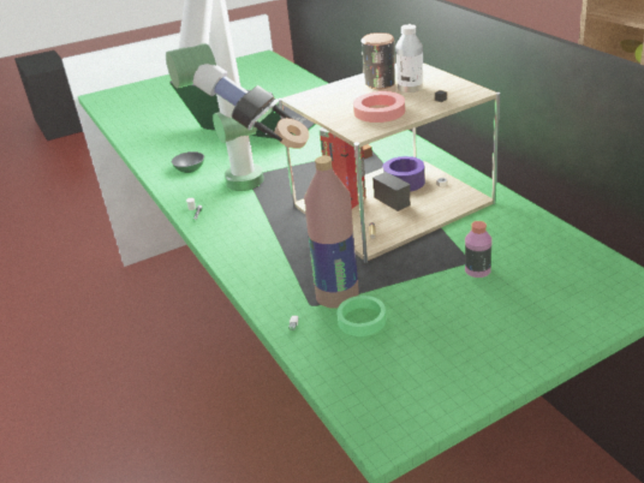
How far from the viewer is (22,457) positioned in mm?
2187

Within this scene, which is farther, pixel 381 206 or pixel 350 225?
pixel 381 206

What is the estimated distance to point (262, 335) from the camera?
1.400m

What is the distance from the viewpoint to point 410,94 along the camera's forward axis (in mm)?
1596

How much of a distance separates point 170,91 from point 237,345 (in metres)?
0.908

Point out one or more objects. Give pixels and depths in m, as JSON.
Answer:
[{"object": "block", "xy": [391, 191], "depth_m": 1.694}, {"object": "bottle", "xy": [331, 236], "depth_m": 1.347}]

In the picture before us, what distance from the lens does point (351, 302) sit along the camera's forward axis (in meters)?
1.420

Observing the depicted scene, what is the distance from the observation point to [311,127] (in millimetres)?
2170

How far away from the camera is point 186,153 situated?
6.675 ft

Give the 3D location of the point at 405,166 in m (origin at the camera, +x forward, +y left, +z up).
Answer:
(1.840, -0.216, 0.194)

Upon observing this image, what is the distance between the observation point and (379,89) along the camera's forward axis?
64.39 inches

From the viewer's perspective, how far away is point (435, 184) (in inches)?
70.77

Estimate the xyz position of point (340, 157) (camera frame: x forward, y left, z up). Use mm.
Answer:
(1662, -43, 194)

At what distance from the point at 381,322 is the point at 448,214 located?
418 millimetres

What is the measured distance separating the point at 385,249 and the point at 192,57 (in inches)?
22.50

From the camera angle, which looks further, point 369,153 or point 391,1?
point 391,1

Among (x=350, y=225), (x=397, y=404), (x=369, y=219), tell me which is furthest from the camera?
(x=369, y=219)

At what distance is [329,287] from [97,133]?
1.581m
